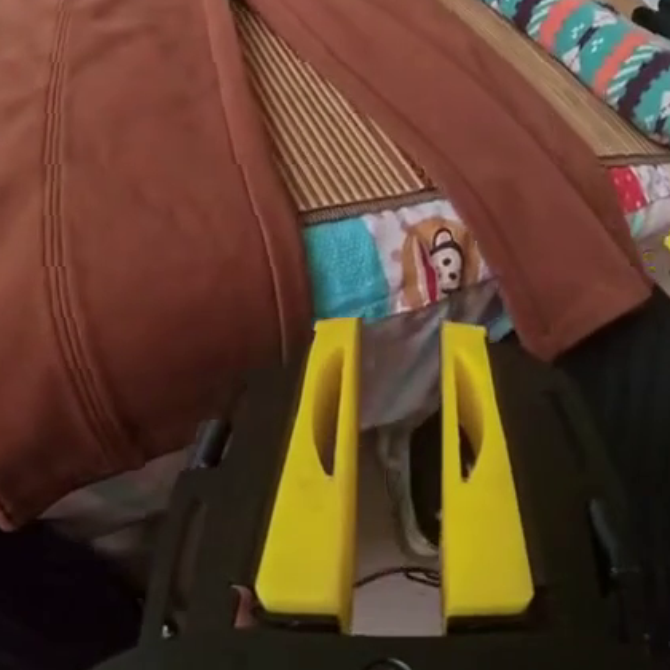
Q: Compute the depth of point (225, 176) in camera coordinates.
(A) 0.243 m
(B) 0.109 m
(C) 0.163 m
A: A
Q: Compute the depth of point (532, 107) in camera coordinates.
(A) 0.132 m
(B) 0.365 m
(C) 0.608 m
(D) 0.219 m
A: B
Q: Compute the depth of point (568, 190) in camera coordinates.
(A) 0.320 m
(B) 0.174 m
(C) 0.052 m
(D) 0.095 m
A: A
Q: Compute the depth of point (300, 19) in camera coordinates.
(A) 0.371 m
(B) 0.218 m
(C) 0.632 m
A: A
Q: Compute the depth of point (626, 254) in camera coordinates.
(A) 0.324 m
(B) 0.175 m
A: A
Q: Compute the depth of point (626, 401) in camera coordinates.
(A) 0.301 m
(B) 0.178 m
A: A
